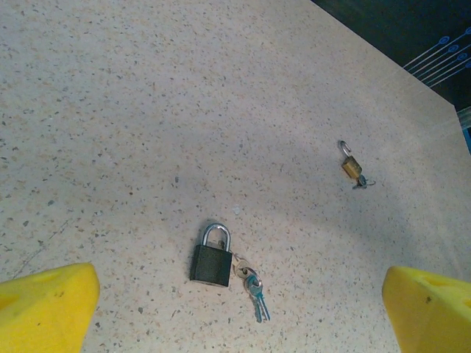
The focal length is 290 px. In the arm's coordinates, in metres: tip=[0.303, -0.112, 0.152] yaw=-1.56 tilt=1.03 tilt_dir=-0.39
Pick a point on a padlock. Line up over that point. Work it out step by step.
Padlock: pixel (211, 261)
Where the gripper would land: (130, 295)
Error right in the image ≈ 0.057 m
Error up in the image ≈ 0.027 m
Image right, in the arm's axes = (cos(yaw), sin(yaw)) = (cos(-1.56), sin(-1.56)) = (0.011, -1.000)
Image up, in the arm's axes = (-sin(yaw), cos(yaw)) = (1.000, 0.011)
Move = error right * image right + error up * image up = 0.057 * (0.011, -1.000) + 0.027 * (1.000, 0.011) = (0.028, -0.057) m
Target = tip + move = (0.303, -0.112) + (0.028, -0.057) = (0.331, -0.169) m
Distance to move = sqrt(0.028^2 + (-0.057)^2) = 0.064 m
Already lined up (within 0.02 m)? 0.064 >= 0.02, so no
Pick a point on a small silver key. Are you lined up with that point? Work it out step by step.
Small silver key: pixel (254, 286)
Where the gripper would land: (130, 295)
Error right in the image ≈ 0.103 m
Error up in the image ≈ 0.011 m
Image right, in the arm's axes = (cos(yaw), sin(yaw)) = (cos(-1.56), sin(-1.56)) = (0.011, -1.000)
Image up, in the arm's axes = (-sin(yaw), cos(yaw)) = (1.000, 0.011)
Move = error right * image right + error up * image up = 0.103 * (0.011, -1.000) + 0.011 * (1.000, 0.011) = (0.012, -0.103) m
Target = tip + move = (0.303, -0.112) + (0.012, -0.103) = (0.315, -0.215) m
Distance to move = sqrt(0.012^2 + (-0.103)^2) = 0.104 m
Lined up (within 0.02 m)? 0.104 >= 0.02, so no
